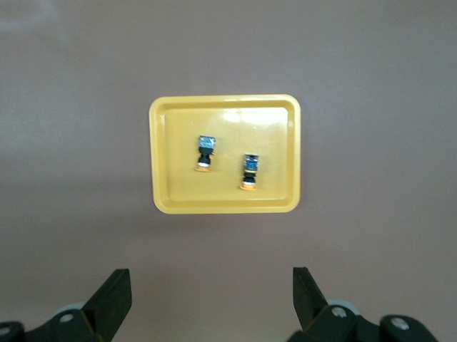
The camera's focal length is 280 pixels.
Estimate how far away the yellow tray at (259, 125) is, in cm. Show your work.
Real span ≈ 33.2 cm
Opposite edges: (151, 155), (299, 153)
Span in the image = √((299 − 151)² + (155 − 153)²) = 148 px
Depth = focal length × real span / span in the image = 280 × 33.2 / 148 = 62.8 cm
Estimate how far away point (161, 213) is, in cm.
66.6
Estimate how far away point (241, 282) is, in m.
0.681
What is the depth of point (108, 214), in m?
0.670
